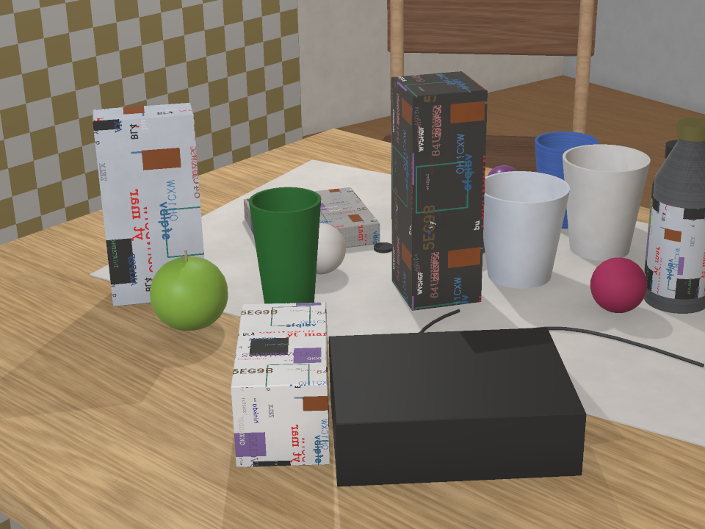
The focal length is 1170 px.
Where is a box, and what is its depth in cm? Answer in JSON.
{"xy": [147, 193], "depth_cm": 110.1}
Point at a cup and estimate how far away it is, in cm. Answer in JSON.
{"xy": [604, 198], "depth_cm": 118.3}
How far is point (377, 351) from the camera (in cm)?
93.4
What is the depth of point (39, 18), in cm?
133.9
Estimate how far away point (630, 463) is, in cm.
88.2
